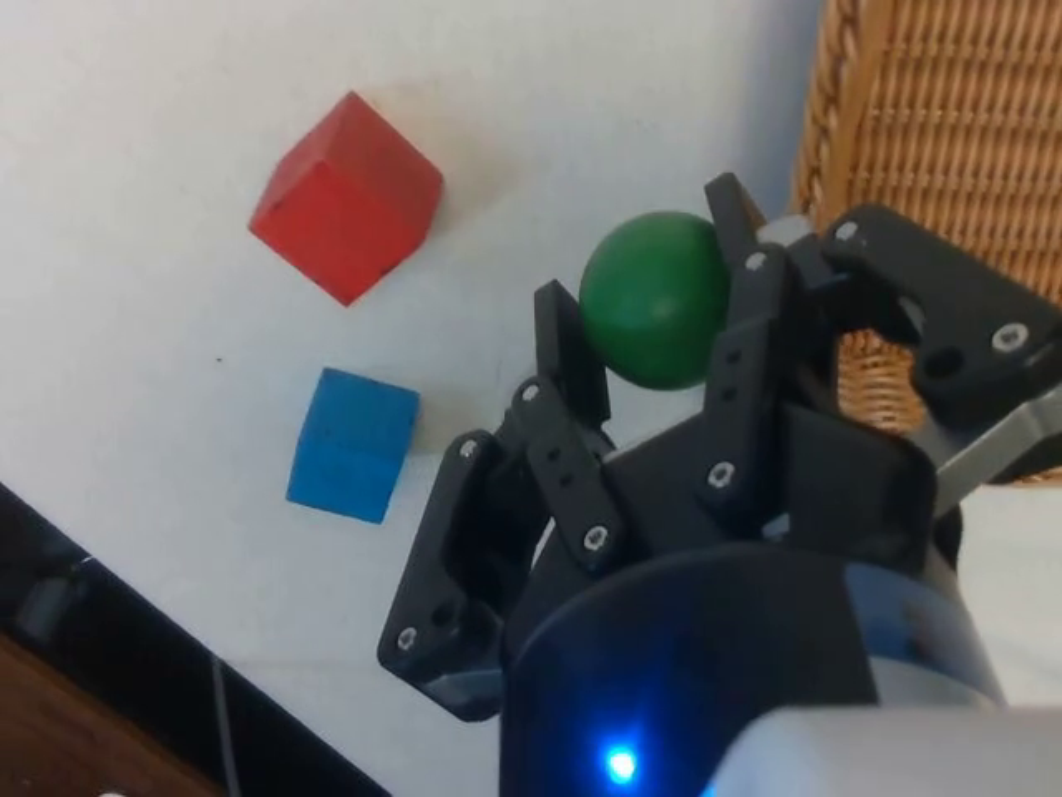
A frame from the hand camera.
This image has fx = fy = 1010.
Input: Can I get the width of the blue cube?
(a) 4.8 cm
(b) 9.6 cm
Output: (a) 4.8 cm
Input: closer one? the woven basket / the blue cube
(a) the woven basket
(b) the blue cube
Output: (a) the woven basket
